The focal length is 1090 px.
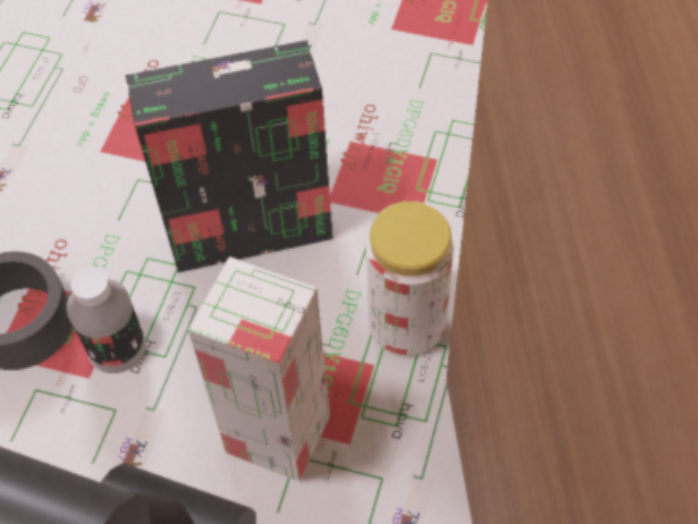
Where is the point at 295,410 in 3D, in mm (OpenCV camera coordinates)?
(-41, 114, 837)

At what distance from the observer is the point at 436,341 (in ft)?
3.24

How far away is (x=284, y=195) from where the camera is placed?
990mm

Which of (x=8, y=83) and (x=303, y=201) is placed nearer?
(x=303, y=201)

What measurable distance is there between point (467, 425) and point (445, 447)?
0.281 ft

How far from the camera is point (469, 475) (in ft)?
2.92

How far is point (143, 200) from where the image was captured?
110.0 cm

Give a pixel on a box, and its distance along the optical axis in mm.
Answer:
(236, 152), 925 mm

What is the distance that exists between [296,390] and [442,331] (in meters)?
0.21

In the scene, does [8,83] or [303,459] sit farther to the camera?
[8,83]

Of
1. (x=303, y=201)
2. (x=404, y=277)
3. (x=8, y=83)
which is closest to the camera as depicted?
(x=404, y=277)

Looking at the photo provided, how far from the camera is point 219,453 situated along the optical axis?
948 millimetres

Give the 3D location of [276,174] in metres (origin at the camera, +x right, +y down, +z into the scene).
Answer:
(-0.064, -0.076, 0.962)

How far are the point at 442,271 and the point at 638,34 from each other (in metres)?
0.55

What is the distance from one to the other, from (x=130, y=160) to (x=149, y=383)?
26.0cm

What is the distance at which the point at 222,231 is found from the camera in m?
1.01

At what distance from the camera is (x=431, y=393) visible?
0.97 metres

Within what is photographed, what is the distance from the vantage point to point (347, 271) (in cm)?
104.7
